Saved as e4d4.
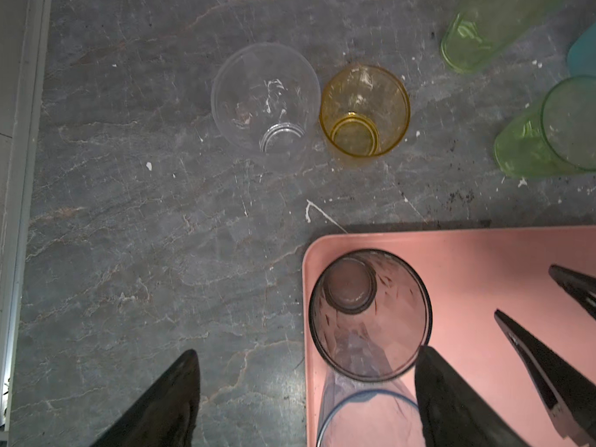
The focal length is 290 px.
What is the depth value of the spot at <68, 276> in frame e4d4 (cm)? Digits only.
36.7
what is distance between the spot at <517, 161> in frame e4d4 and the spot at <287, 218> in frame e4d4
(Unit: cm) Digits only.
25.6
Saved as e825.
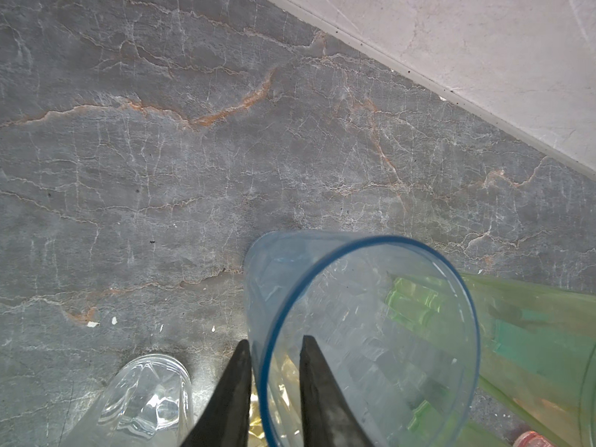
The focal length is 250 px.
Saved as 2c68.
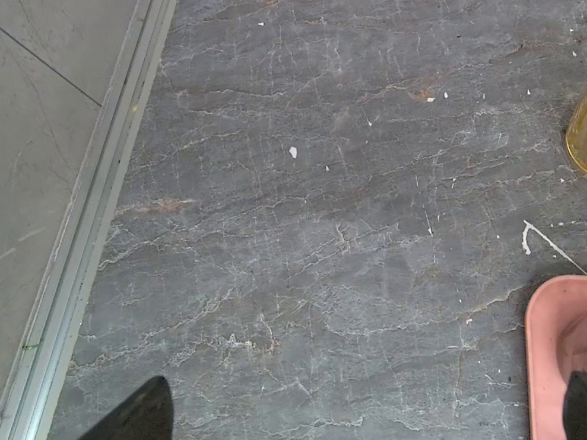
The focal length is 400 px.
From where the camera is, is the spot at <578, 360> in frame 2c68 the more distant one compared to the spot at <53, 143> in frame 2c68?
no
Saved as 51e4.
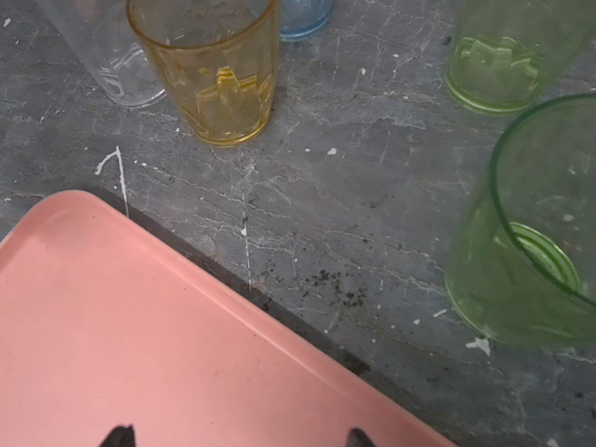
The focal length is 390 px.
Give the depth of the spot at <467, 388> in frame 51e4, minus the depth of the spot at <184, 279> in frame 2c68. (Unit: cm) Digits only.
-14.0
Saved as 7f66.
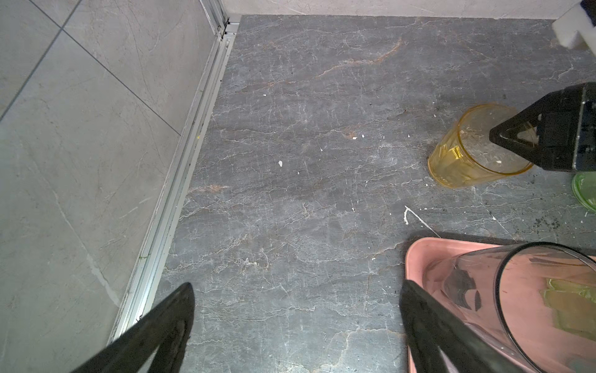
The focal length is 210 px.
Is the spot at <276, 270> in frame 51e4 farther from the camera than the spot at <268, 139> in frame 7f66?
no
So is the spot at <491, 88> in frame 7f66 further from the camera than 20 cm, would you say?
yes
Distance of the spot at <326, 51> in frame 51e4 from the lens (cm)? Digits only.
30.5
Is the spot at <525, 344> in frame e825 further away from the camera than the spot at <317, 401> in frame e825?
yes
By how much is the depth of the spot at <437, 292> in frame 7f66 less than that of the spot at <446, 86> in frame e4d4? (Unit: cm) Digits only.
10.1
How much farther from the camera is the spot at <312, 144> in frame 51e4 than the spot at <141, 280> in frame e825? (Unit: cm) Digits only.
8.7
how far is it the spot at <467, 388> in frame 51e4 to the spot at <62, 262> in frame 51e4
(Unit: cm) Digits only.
23.9
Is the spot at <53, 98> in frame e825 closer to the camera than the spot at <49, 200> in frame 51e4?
yes
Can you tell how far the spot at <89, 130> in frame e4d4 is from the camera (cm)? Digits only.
37.4
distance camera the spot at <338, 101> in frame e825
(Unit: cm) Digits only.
22.8
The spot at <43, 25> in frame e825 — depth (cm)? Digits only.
15.2
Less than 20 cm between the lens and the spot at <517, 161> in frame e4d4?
no
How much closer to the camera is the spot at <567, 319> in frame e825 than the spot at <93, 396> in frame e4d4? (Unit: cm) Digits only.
21.4
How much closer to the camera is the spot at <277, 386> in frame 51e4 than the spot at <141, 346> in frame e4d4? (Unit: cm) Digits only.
15.0
